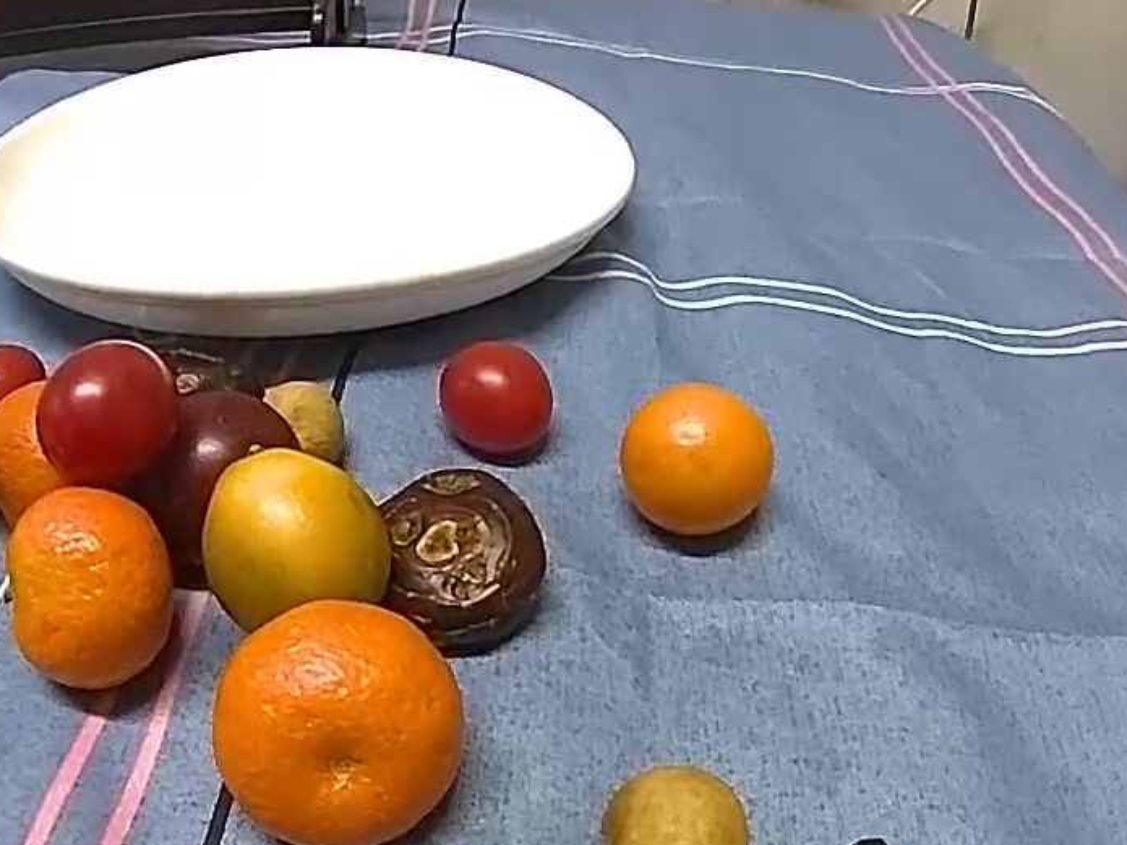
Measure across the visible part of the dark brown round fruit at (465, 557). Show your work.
True size ≈ 4.2 cm
Opposite edges: (464, 469), (467, 650)
Size in the image = √((467 - 464)² + (650 - 469)²) = 181 px
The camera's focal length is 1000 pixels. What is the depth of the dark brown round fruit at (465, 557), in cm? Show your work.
Distance from the camera = focal length · true size / size in the image = 1000 · 4.2 / 181 = 23.2 cm
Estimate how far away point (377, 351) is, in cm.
30.5
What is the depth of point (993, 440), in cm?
27.5
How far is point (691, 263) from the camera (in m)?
0.348
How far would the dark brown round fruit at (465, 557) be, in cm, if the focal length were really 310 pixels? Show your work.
Distance from the camera = focal length · true size / size in the image = 310 · 4.2 / 181 = 7.2 cm
